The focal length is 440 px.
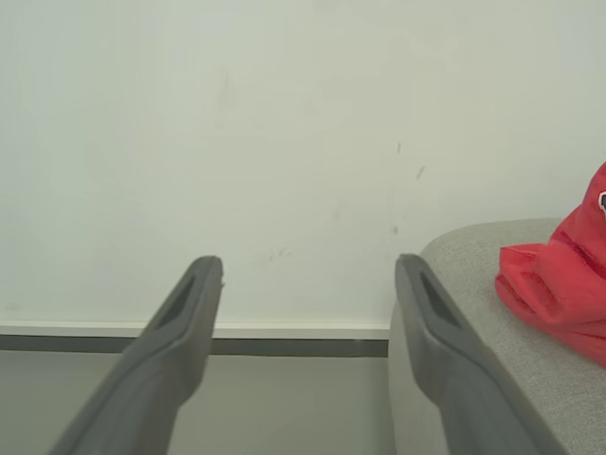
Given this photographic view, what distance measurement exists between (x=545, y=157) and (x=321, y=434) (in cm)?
51.6

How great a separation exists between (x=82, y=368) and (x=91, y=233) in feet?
0.874

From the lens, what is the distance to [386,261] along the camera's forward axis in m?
0.680

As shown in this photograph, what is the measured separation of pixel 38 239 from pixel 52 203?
0.255ft

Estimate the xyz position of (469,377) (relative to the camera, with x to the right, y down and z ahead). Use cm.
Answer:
(2.9, 2.6, 7.3)

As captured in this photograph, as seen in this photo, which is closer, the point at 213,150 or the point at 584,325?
the point at 584,325

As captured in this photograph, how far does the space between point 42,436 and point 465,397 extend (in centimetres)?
78.0

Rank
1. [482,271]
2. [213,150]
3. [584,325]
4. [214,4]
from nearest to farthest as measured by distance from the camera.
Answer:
[584,325]
[482,271]
[214,4]
[213,150]

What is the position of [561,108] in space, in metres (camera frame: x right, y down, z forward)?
(0.342, -0.158, 0.563)

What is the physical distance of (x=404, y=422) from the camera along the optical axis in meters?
0.440

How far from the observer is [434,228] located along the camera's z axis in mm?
649

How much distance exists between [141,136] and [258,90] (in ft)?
0.605

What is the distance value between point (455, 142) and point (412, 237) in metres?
0.153

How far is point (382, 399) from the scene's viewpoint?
68.2 cm

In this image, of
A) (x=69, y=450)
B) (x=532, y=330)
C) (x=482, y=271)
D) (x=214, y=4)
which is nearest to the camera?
(x=69, y=450)

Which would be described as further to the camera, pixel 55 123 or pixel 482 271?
pixel 55 123

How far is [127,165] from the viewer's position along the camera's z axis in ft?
2.160

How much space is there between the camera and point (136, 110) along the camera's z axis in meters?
0.624

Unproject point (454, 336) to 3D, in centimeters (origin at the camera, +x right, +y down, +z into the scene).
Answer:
(3.0, 2.1, 8.3)

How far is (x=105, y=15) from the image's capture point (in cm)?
57.8

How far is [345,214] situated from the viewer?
2.148ft

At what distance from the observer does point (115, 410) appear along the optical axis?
0.074m
